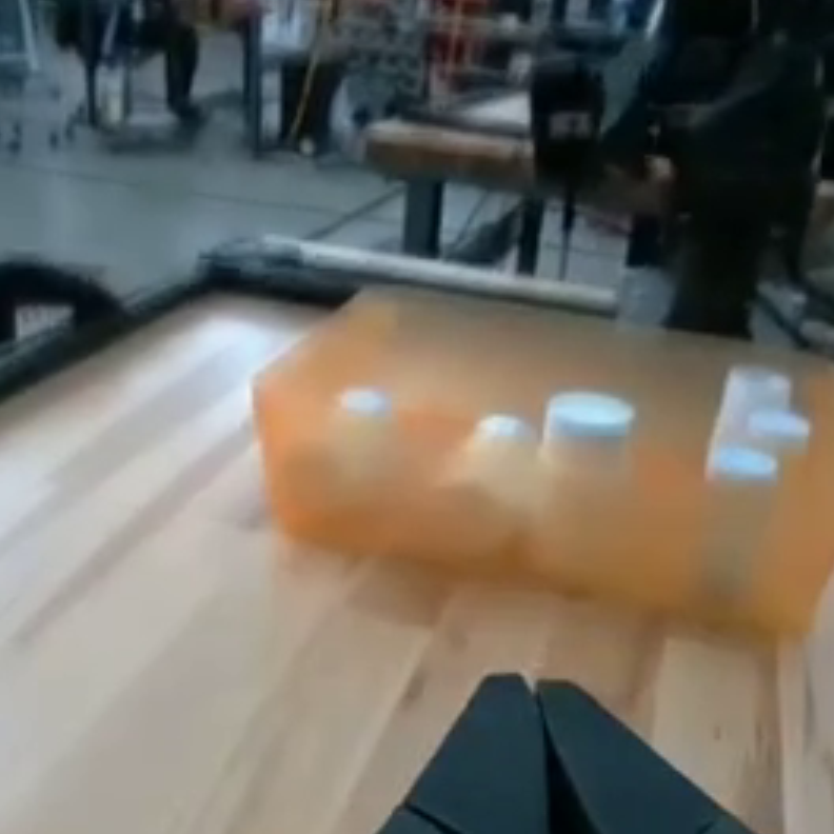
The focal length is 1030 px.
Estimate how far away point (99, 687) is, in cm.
35.1
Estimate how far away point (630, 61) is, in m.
0.539
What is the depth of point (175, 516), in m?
0.460
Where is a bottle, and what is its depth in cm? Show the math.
Position in the image: (586, 434)
Opposite edges: (578, 579), (590, 393)
Size in the image = √((590 - 578)² + (579 - 393)²) = 186 px
Real size ≈ 7.6 cm
Distance from the camera = focal length × real size / size in the image = 1030 × 7.6 / 186 = 42.1 cm
